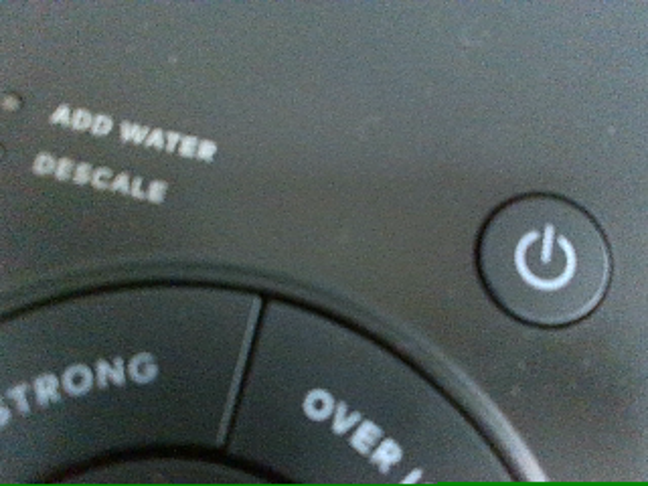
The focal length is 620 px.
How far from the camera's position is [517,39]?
6.1cm

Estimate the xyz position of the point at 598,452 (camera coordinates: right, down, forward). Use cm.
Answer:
(2.3, 1.8, 5.4)

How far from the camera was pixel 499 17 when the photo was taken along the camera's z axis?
6.1 centimetres

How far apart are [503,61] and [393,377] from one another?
3.2cm

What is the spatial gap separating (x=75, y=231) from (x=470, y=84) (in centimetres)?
3.9

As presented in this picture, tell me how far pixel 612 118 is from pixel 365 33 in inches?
0.99

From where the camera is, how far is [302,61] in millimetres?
59

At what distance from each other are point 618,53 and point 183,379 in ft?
0.168

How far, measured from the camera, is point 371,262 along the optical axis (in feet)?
0.181

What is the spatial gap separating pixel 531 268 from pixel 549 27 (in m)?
0.024

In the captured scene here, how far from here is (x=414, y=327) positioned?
0.054 metres

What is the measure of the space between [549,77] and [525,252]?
18 millimetres

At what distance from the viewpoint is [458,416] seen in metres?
0.052

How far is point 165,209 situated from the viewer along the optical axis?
55 mm

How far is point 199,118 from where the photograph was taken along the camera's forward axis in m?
0.057

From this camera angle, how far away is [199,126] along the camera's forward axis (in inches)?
2.24

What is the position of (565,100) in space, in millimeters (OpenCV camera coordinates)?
(22, -14, 60)

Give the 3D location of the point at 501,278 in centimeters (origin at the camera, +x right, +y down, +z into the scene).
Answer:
(1.5, 0.3, 5.6)
